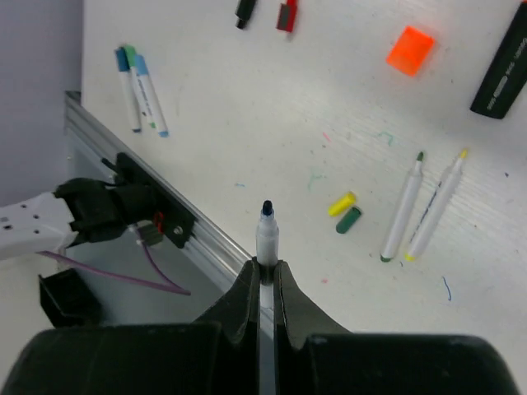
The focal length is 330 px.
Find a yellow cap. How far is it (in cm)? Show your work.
Position in the image: (348, 199)
Edges: (328, 214), (354, 195)
Size in the image = √((354 - 328)² + (214 - 195)²) = 32 px
Real size ≈ 3.3 cm
Distance from the camera = focal length × real size / size in the image = 330 × 3.3 / 32 = 34.0 cm
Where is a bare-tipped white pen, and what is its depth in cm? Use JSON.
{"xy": [268, 232], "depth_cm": 11.8}
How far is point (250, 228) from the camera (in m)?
0.430
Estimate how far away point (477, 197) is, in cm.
26.5
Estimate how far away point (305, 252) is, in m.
0.386
